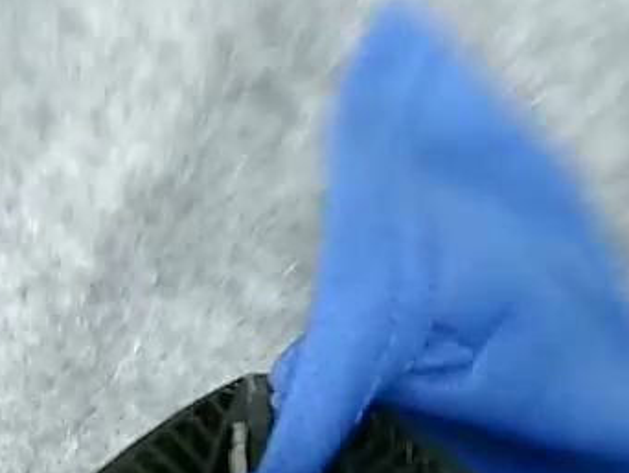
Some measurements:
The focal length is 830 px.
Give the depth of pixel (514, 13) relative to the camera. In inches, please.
It's about 7.9 inches away.
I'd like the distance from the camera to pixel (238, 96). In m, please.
0.196 metres.
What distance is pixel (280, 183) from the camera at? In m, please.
It's roughly 0.199 metres from the lens.
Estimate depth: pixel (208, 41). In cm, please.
The depth is 19.4 centimetres.
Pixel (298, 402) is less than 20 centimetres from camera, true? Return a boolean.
true
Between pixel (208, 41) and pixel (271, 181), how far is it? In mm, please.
Roughly 35 millimetres.
